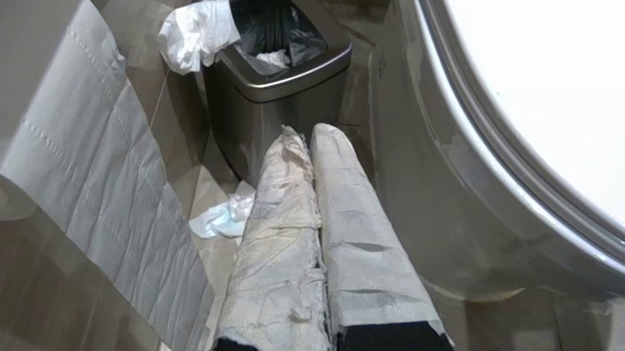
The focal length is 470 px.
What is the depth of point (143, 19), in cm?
51.5
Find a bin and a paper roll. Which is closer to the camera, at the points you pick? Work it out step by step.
Bin: at (264, 96), depth ≈ 60.5 cm
Paper roll: at (19, 108), depth ≈ 17.9 cm
Comparison: 17.9 < 60.5
Answer: paper roll
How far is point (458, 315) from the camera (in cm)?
71.7
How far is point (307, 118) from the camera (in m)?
0.682
